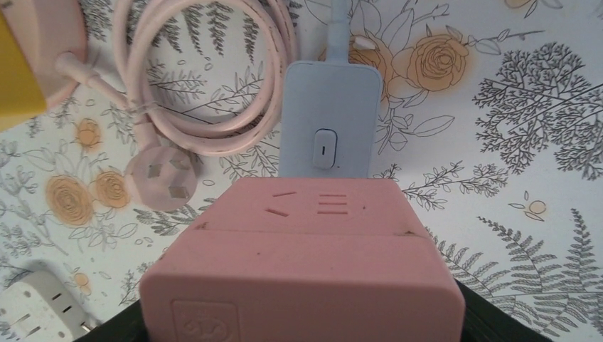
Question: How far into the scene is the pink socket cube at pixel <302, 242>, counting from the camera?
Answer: approx. 6.4 centimetres

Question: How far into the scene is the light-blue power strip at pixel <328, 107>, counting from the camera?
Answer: approx. 13.6 centimetres

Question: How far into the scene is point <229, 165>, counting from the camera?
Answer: approx. 18.4 centimetres

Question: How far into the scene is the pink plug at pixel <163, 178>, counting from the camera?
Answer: approx. 16.5 centimetres

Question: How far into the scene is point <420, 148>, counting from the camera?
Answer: approx. 15.9 centimetres

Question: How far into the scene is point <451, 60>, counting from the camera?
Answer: approx. 14.6 centimetres

